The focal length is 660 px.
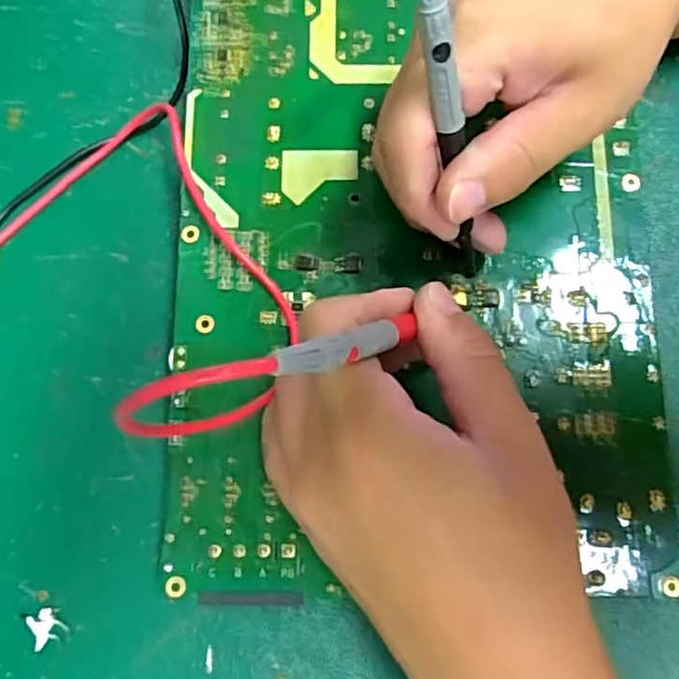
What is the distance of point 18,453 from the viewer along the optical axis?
301 millimetres

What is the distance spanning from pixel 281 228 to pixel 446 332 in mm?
104

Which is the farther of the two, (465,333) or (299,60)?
(299,60)

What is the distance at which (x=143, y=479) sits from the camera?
0.293 m

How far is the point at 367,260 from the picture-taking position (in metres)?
0.274

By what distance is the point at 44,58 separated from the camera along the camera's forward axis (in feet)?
1.161

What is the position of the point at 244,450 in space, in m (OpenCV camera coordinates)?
(-0.037, 0.043, 0.265)

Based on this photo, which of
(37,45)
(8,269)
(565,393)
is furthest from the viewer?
(37,45)

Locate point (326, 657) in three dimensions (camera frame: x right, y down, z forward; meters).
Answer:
(-0.004, 0.129, 0.273)

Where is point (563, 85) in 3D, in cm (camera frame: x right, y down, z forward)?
(7.4, -8.4, 20.9)

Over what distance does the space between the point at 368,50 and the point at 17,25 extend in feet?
0.678

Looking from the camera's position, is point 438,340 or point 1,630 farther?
point 1,630

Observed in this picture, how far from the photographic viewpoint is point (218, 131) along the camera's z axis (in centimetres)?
28.6

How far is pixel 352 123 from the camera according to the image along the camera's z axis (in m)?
0.284

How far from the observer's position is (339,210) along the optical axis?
27.8 centimetres

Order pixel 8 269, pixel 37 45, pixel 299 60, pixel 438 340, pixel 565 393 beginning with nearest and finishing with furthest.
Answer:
1. pixel 438 340
2. pixel 565 393
3. pixel 299 60
4. pixel 8 269
5. pixel 37 45

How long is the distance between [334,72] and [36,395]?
198 millimetres

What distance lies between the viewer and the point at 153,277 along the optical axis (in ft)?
1.045

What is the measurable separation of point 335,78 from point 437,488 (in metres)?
0.197

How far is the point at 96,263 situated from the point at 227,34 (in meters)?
0.124

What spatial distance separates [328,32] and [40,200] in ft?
0.540

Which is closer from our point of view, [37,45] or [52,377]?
[52,377]

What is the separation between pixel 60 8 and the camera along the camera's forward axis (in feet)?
1.191
